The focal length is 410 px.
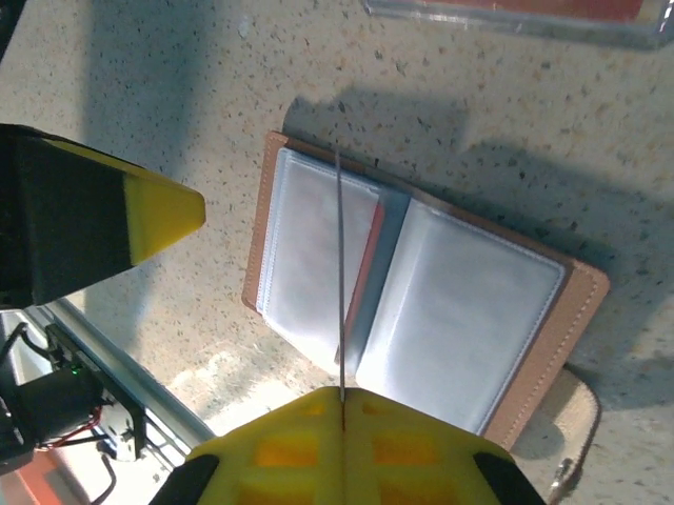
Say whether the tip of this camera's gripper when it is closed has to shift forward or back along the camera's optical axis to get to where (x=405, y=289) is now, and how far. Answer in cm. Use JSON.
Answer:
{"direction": "forward", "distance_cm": 7.6}

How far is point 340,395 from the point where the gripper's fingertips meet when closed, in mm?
10

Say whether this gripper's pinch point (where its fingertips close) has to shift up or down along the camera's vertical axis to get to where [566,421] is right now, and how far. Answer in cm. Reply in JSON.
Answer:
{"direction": "down", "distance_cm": 2.8}

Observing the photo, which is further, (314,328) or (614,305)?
(314,328)

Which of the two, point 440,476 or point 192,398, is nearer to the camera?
point 440,476

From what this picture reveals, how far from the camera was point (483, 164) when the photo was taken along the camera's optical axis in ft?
0.495

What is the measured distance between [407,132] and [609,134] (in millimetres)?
70

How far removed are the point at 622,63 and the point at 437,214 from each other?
7.1cm

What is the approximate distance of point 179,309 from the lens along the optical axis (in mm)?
308

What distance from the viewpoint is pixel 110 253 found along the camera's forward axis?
0.152 metres

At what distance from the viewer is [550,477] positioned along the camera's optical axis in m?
0.164

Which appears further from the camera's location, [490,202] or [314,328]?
[314,328]

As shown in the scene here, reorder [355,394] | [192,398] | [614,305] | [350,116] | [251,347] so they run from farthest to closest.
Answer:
[192,398], [251,347], [350,116], [614,305], [355,394]

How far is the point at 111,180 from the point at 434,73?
0.408 ft

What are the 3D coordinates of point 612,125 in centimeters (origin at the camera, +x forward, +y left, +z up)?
(12.5, -8.4, 4.0)

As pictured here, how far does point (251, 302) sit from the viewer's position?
9.58 inches

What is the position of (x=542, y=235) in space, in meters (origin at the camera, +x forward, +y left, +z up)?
(0.144, -0.072, 0.008)

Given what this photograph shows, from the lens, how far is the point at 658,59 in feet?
0.378

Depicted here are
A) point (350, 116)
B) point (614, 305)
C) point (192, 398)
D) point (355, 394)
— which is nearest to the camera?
point (355, 394)

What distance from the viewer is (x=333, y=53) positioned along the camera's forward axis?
177 millimetres

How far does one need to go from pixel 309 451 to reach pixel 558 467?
13.9 cm

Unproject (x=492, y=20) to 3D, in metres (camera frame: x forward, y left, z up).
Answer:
(0.137, -0.052, 0.080)

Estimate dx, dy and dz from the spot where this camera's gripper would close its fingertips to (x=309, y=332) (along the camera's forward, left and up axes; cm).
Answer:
(11.4, 1.6, -0.4)

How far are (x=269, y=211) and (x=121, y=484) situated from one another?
0.469 meters

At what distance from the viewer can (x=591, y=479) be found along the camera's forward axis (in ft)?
0.507

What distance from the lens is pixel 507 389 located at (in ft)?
0.509

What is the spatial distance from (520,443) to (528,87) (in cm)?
13.7
